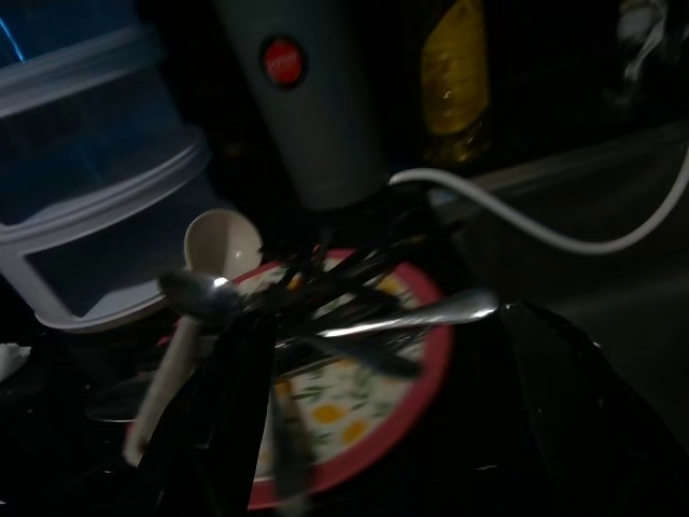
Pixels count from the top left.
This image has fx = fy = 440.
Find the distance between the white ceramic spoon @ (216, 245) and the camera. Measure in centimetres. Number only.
41.4
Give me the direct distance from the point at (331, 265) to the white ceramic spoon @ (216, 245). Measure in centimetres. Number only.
12.2
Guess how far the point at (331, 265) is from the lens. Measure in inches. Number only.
14.4
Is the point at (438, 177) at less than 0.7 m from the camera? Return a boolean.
True
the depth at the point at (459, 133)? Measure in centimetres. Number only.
50.6
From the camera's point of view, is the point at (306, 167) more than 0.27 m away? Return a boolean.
True
